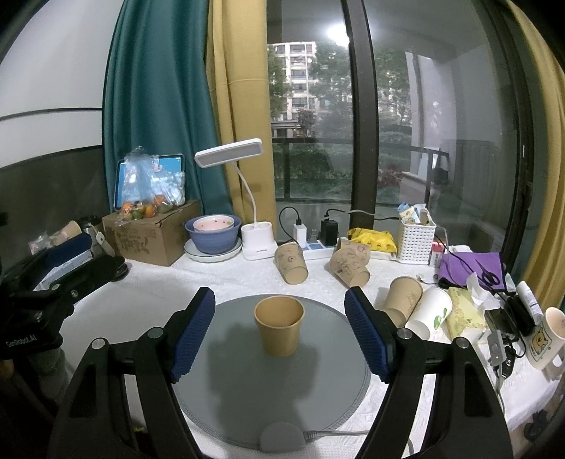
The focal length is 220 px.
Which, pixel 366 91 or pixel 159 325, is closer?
pixel 159 325

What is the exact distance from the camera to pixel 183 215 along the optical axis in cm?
61.4

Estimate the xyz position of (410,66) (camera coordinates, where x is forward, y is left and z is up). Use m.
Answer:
(0.495, -0.467, 0.585)

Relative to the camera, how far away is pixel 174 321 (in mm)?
81

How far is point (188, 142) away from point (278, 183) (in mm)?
342

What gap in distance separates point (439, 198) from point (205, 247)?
855 millimetres

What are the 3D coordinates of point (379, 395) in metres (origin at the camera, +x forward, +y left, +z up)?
(0.212, -0.138, -0.226)

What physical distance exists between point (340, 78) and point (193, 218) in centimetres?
68.8

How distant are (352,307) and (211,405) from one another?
0.835 ft

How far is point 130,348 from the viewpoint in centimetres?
6.4

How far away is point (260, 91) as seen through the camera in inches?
19.15

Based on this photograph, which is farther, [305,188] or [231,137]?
[305,188]

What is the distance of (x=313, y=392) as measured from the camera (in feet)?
0.77

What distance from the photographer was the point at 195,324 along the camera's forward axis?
87 mm

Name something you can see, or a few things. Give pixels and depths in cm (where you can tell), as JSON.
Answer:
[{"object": "white desk lamp", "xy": [256, 240], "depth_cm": 63.7}, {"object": "plain brown paper cup", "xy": [280, 326]}, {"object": "white cup", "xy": [429, 314], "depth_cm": 27.7}, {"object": "cardboard box", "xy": [152, 237], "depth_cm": 51.3}, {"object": "mug", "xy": [546, 339]}, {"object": "white basket", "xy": [417, 237], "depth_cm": 50.5}]

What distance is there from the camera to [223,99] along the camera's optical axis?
0.50m

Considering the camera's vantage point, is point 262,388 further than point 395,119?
No

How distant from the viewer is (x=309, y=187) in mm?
740
